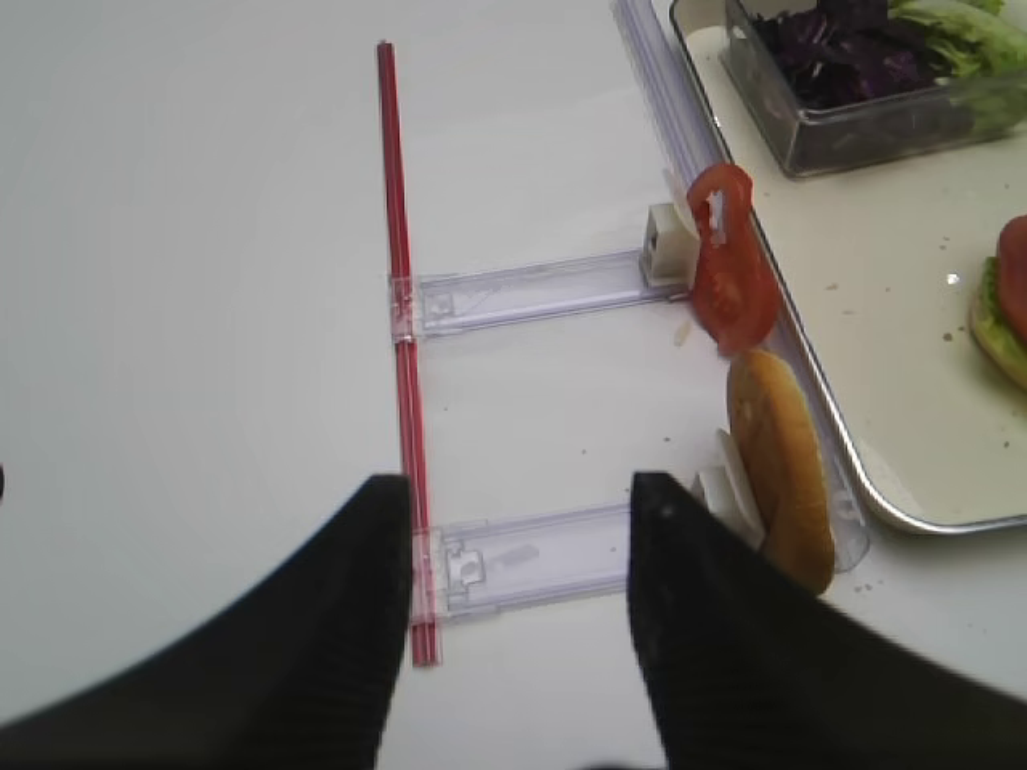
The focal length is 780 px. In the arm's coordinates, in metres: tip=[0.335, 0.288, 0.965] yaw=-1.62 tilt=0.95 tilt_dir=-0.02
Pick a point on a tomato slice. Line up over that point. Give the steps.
Tomato slice: pixel (726, 273)
Where the gripper would land: (537, 728)
Gap right in the image ≈ 0.097 m
Gap up in the image ≈ 0.192 m
Image right, in the arm's axes = (cos(yaw), sin(yaw)) = (cos(-1.62), sin(-1.62)) = (-0.049, -0.999)
Image up, in the arm's axes = (-sin(yaw), cos(yaw)) = (0.999, -0.049)
Move = gap right × image right + gap up × image up = 0.097 × (-0.049, -0.999) + 0.192 × (0.999, -0.049) = (0.187, -0.106) m
Target = tip + move = (0.335, 0.288) + (0.187, -0.106) = (0.522, 0.182) m
Distance to move = √(0.187² + (-0.106)²) = 0.215 m
Already lined up (within 0.02 m)? 0.215 ≥ 0.02, so no
